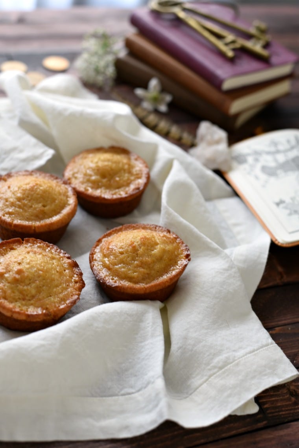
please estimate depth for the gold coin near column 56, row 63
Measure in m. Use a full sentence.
The camera sees the gold coin near column 56, row 63 at a depth of 0.804 metres.
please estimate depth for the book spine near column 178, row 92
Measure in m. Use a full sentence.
The camera sees the book spine near column 178, row 92 at a depth of 0.780 metres.
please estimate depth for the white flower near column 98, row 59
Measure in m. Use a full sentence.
The camera sees the white flower near column 98, row 59 at a depth of 0.787 metres.
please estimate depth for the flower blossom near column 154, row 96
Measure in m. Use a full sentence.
The camera sees the flower blossom near column 154, row 96 at a depth of 0.773 metres.
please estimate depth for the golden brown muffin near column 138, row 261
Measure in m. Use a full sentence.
The camera sees the golden brown muffin near column 138, row 261 at a depth of 0.574 metres.
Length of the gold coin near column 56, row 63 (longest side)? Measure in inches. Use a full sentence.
The physical length of the gold coin near column 56, row 63 comes to roughly 1.1 inches.
